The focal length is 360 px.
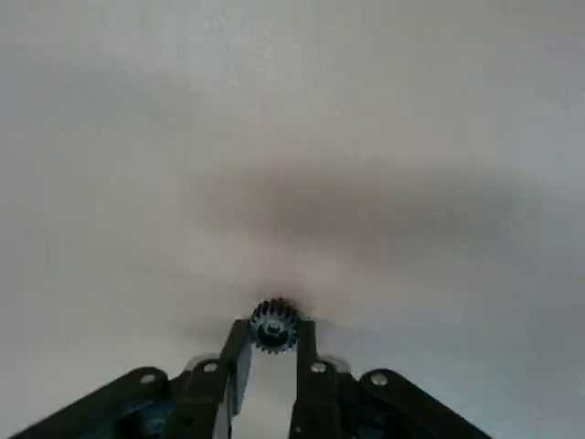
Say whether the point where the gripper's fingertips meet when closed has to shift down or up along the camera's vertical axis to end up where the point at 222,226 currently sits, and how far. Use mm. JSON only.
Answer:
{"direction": "up", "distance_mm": 50}

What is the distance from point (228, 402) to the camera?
10.5 centimetres

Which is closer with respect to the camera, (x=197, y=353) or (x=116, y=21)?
(x=116, y=21)

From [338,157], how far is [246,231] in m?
0.051

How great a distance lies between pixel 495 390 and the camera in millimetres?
166

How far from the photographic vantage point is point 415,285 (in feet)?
0.515

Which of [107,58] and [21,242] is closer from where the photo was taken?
[107,58]

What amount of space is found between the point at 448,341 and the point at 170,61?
17.2 centimetres

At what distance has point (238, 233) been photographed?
15.9 cm

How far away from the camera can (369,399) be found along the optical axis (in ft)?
0.323

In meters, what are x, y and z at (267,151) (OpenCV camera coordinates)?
(-0.011, -0.031, 0.148)

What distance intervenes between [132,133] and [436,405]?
0.491ft

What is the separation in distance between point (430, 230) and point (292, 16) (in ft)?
0.334

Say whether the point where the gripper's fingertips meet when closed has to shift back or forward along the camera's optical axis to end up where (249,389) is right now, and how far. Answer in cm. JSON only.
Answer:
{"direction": "forward", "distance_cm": 2.2}

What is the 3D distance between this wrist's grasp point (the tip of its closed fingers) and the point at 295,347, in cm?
1.5

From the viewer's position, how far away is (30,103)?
0.500ft

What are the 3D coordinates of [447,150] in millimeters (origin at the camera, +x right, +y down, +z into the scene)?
(61, -30, 142)

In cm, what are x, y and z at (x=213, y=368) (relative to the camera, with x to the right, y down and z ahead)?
(-2.5, 4.4, 10.8)

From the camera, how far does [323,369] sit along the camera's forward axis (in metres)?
0.107

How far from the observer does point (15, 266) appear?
174 mm

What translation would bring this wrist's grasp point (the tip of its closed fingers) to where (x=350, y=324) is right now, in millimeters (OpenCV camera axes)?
(35, -4, 9)

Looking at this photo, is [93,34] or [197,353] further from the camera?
[197,353]

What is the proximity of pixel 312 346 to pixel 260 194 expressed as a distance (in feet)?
0.216

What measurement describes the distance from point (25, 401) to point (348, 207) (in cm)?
20.6

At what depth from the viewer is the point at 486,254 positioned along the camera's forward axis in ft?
0.494
